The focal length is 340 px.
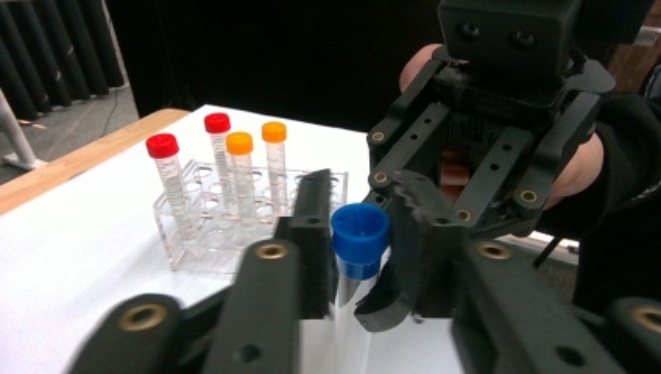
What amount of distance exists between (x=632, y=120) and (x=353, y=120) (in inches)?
39.26

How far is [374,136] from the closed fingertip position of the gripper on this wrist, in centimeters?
5.1

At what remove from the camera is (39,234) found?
33.5 centimetres

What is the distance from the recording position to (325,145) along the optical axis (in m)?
0.518

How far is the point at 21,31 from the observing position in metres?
1.766

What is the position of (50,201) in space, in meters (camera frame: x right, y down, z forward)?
(-0.315, 0.017, 0.379)

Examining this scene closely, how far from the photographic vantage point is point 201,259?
0.301m

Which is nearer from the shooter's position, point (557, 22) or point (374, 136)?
point (557, 22)

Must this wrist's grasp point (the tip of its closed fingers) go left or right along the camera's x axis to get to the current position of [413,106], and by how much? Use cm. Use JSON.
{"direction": "right", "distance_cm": 2.9}

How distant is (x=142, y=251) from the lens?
0.324 metres

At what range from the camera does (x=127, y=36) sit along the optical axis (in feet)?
4.097

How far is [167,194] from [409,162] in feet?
0.673

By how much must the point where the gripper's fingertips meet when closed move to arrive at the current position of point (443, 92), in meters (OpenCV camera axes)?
(0.042, -0.050, 0.042)

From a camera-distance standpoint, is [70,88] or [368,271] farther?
[70,88]

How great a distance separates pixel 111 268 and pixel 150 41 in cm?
128.4

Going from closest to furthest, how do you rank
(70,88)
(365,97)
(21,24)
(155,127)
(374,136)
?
(374,136)
(155,127)
(365,97)
(21,24)
(70,88)

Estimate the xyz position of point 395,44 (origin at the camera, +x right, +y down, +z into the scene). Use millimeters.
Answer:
(200, -431, 1019)

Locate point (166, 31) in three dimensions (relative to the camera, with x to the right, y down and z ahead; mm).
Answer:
(-644, -612, 1325)

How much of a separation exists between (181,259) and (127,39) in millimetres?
1296

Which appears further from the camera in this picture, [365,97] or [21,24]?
[21,24]

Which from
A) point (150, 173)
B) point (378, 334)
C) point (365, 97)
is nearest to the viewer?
point (378, 334)

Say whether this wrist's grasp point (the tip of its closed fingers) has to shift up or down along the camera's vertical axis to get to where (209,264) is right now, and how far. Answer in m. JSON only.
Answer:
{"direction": "down", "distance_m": 0.063}

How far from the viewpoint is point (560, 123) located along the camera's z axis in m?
0.125

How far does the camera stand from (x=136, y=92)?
1382mm

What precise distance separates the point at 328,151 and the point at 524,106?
0.380 m

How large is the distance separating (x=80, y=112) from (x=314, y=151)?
217.1cm

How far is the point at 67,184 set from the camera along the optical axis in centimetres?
40.6
